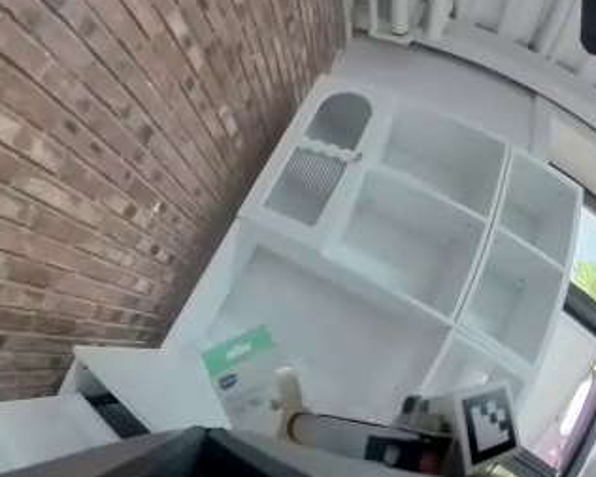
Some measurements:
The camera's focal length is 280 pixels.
the spot at <280, 129> distance to camera (cm): 125.4
direct distance the spot at <455, 281>–the spot at <217, 319> (cm): 84.0
viewer distance to the spot at <217, 319> (cm): 107.0
